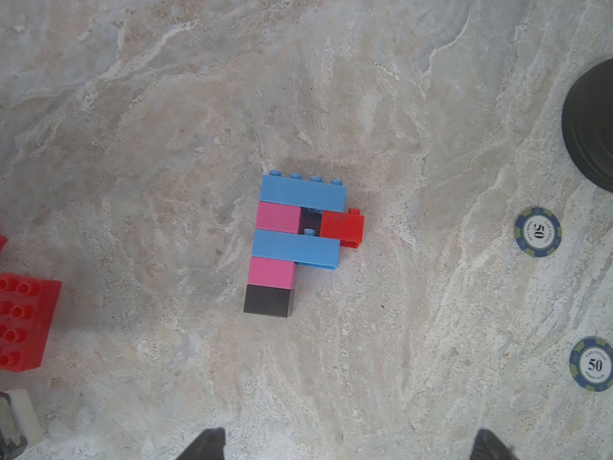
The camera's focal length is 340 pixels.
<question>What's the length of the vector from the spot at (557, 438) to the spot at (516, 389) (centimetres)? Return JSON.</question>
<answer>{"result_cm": 4.8}</answer>
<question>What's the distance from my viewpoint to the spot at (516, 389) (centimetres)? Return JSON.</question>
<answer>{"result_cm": 24.9}</answer>
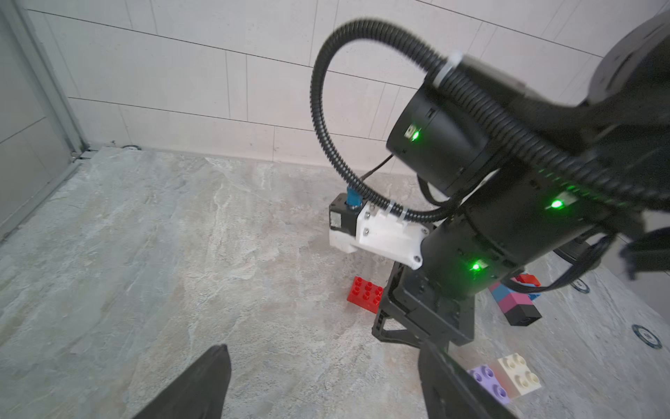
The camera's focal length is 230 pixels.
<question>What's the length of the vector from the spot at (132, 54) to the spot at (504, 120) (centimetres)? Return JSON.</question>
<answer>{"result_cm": 56.0}</answer>
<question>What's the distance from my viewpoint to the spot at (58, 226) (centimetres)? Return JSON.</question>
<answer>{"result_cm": 32.5}</answer>
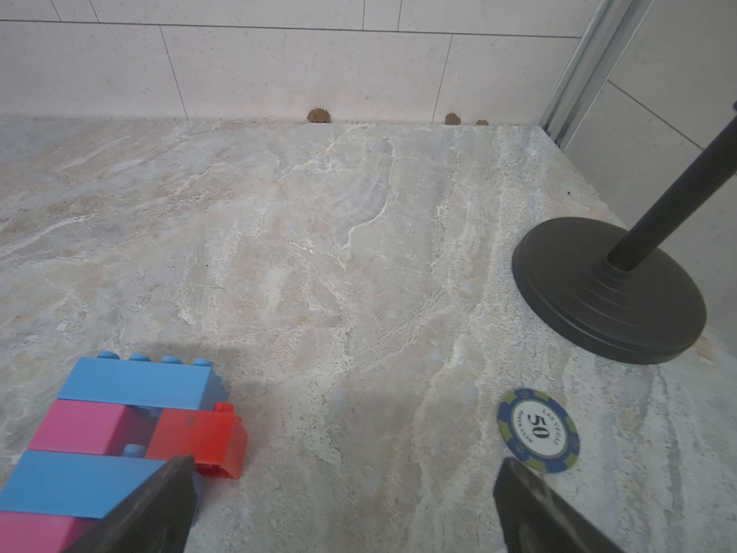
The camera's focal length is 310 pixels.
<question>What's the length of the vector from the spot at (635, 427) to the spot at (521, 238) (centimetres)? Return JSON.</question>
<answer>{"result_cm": 13.9}</answer>
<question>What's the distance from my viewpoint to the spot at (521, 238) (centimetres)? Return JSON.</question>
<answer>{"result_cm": 26.8}</answer>
